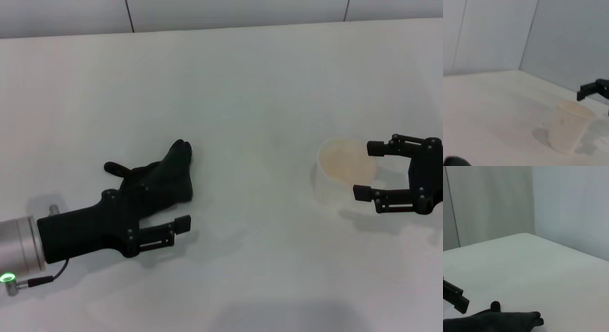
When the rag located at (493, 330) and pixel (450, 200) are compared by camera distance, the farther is pixel (450, 200).
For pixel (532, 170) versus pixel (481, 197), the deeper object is pixel (481, 197).
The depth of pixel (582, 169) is 71.8 cm.
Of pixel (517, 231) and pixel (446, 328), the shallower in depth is pixel (446, 328).
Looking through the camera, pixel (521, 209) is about 120.5 cm away.
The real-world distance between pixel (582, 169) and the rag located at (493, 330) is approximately 46.2 cm.
